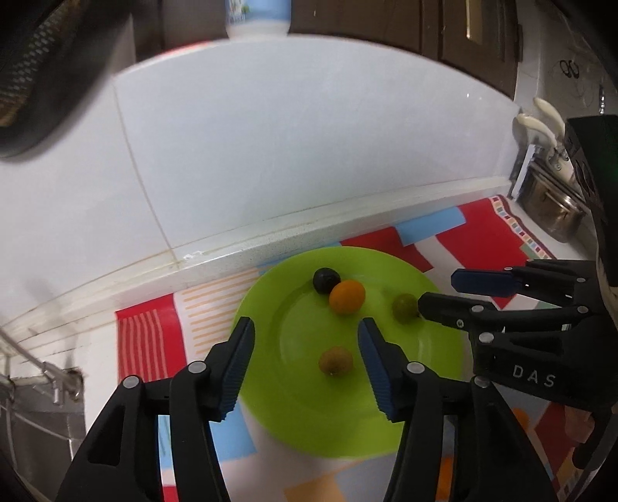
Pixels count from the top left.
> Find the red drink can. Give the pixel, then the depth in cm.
I can't see the red drink can here.
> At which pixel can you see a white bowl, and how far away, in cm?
There isn't a white bowl in this view.
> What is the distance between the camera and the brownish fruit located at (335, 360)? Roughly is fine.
It's about 18 cm away.
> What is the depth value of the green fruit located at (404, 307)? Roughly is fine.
Maybe 21 cm.
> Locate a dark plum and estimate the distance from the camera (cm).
(326, 280), 23 cm
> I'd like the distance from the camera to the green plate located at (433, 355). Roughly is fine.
The camera is 19 cm from the green plate located at (433, 355).
